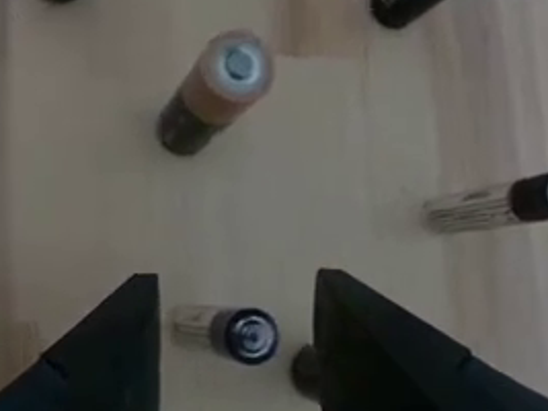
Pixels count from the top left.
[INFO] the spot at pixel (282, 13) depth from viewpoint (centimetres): 18
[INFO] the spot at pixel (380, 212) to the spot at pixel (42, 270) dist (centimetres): 9
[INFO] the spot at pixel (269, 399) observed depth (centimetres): 17
